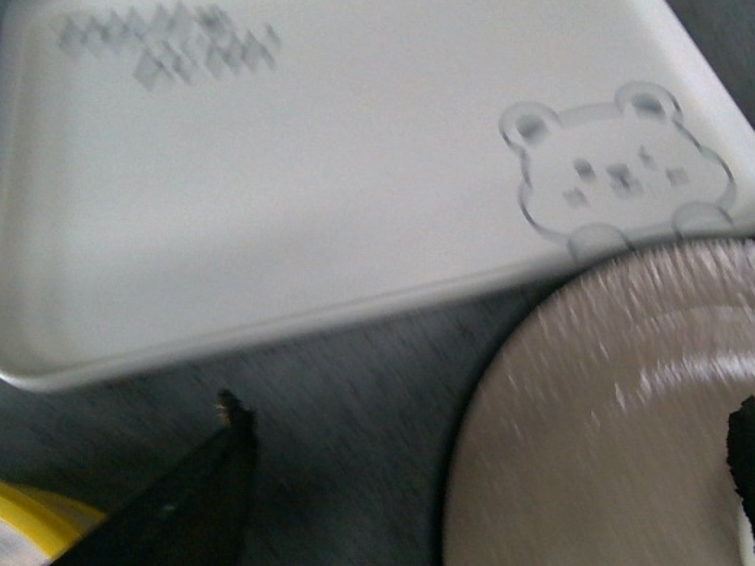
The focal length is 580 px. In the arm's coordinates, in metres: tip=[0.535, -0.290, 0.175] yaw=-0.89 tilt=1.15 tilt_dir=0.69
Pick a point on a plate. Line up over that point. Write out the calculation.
Plate: at (593, 507)
Spot straight below the gripper: (459, 550)
Gap right in the picture ≈ 0.046 m
Gap up in the picture ≈ 0.019 m
Picture right, in the arm's axes = (cos(yaw), sin(yaw)) = (cos(-0.89), sin(-0.89)) = (0.629, -0.777)
Picture up, in the arm's axes = (-sin(yaw), cos(yaw)) = (0.777, 0.629)
Move = gap right * picture right + gap up * picture up = 0.046 * (0.629, -0.777) + 0.019 * (0.777, 0.629) = (0.044, -0.024) m
Goal = tip + move = (0.535, -0.290) + (0.044, -0.024) = (0.579, -0.314) m
Length of the move = sqrt(0.044^2 + (-0.024)^2) = 0.050 m
Lined up before moving (within 0.02 m)? 0.050 >= 0.02, so no
